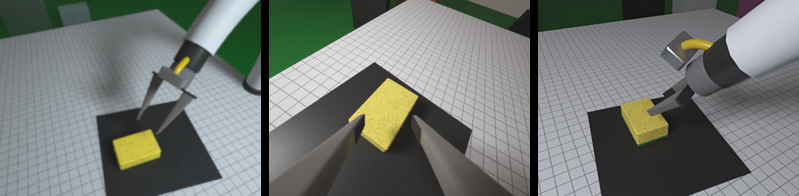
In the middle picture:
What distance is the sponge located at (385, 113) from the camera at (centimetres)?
18.7 centimetres
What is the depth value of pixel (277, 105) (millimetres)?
190 millimetres
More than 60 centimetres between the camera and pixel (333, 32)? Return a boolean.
true
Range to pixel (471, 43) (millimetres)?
474 millimetres
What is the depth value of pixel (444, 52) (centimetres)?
39.7 centimetres
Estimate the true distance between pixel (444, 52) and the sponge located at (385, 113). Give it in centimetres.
33.1 centimetres
